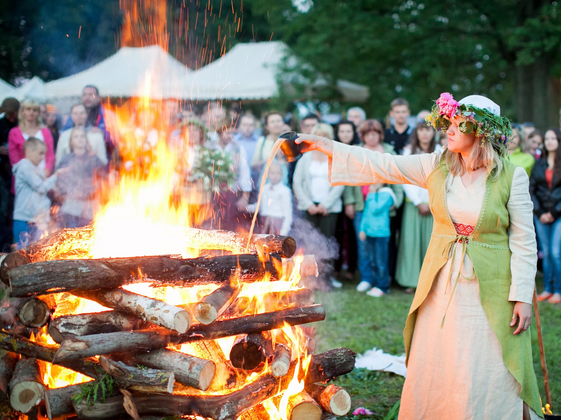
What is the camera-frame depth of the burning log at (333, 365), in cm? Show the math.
Edges: (307, 372), (355, 358)
True size parallel to the image plane ≈ 32.6 cm
Size in pixels = √((355 - 307)² + (372 - 358)²) = 50 px
Focal length ≈ 550 px
Depth = focal length · true size / size in pixels = 550 · 32.6 / 50 = 358.6 cm
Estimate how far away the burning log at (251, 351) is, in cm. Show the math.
Edges: (230, 352), (273, 352)
True size parallel to the image plane ≈ 25.4 cm
Size in pixels = 273 - 230 = 43 px
Depth = focal length · true size / size in pixels = 550 · 25.4 / 43 = 324.9 cm
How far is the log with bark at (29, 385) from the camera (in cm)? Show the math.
Edges: (33, 358), (21, 412)
True size parallel to the image plane ≈ 31.2 cm
Size in pixels = √((33 - 21)² + (412 - 358)²) = 55 px
Depth = focal length · true size / size in pixels = 550 · 31.2 / 55 = 312.0 cm
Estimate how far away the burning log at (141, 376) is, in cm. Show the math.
Edges: (100, 364), (174, 381)
True size parallel to the image plane ≈ 39.7 cm
Size in pixels = √((174 - 100)² + (381 - 364)²) = 76 px
Depth = focal length · true size / size in pixels = 550 · 39.7 / 76 = 287.3 cm
